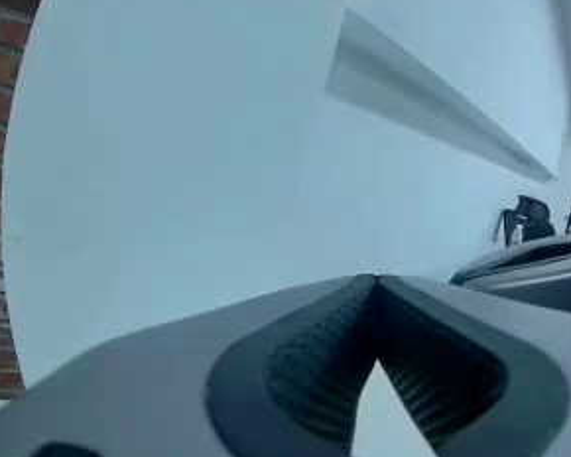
**Question:** For pixel (343, 331) and pixel (388, 203), which is farther from the camera?
**Answer:** pixel (388, 203)

**Question:** Pixel (121, 221) vs pixel (445, 140), which is nearer the lens?
**Answer:** pixel (121, 221)

**Question:** How much distance separates the camera from pixel (156, 253) in m? Digits only.
**Answer:** 0.370

**Question:** Depth check: is pixel (134, 300) in front of pixel (451, 121) from the camera's point of view?
**Answer:** Yes.

